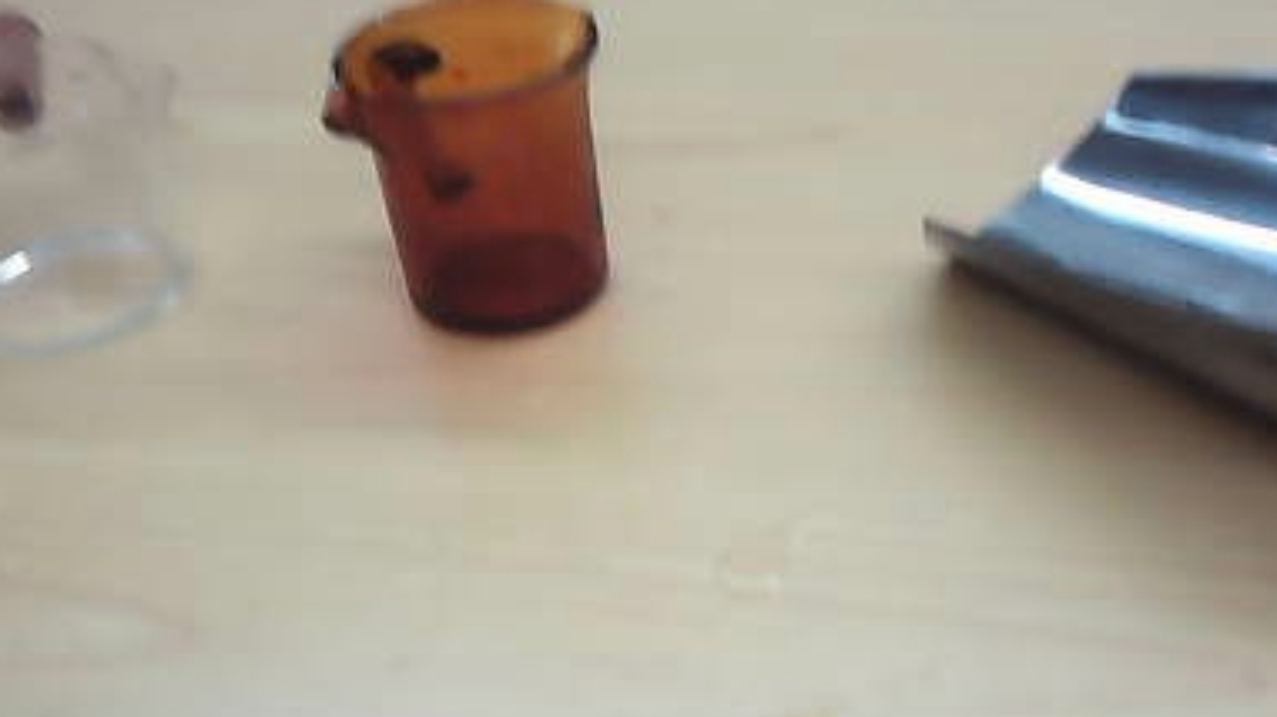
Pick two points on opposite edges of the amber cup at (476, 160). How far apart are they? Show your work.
Physical size ≈ 4.9 cm
Opposite edges: (378, 164), (596, 157)
Size in the image = √((596 − 378)² + (164 − 157)²) = 218 px
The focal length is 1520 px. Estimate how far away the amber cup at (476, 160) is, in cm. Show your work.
Depth = focal length × physical size ÷ size in the image = 1520 × 4.9 ÷ 218 = 34.2 cm
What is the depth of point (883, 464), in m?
0.320
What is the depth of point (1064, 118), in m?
0.421
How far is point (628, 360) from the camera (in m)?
0.355
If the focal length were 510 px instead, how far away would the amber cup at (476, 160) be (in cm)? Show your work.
Depth = focal length × physical size ÷ size in the image = 510 × 4.9 ÷ 218 = 11.5 cm
